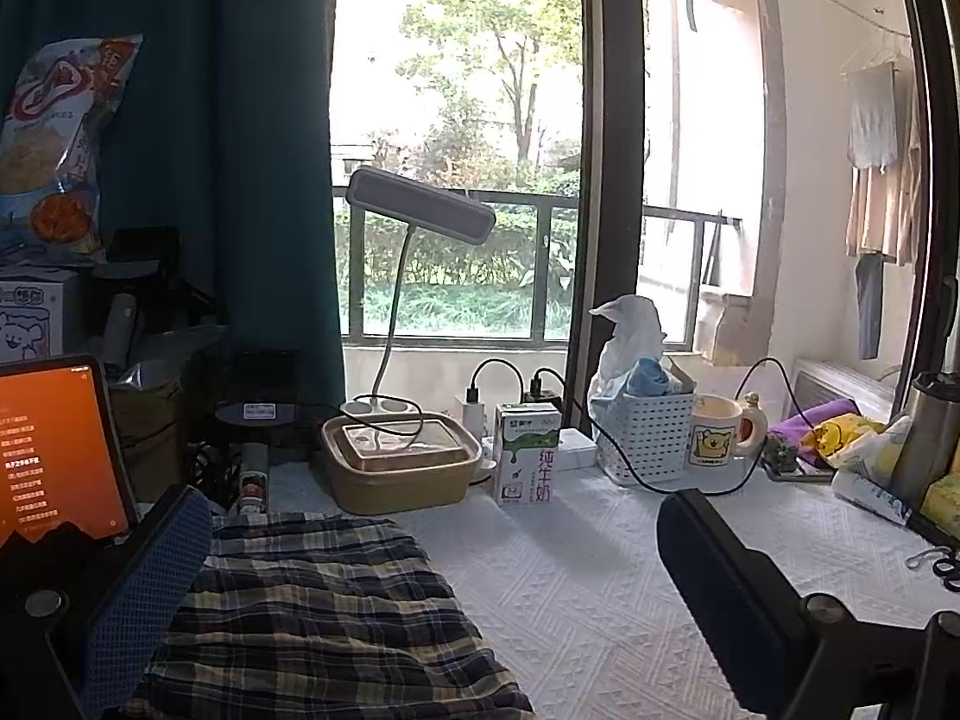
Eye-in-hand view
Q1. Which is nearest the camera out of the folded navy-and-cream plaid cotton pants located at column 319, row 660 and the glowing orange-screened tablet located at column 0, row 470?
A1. It's the folded navy-and-cream plaid cotton pants.

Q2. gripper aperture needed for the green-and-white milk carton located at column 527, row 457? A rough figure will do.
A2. Approximately 6 cm.

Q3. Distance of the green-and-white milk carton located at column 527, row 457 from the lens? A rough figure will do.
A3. I'd say 54 cm.

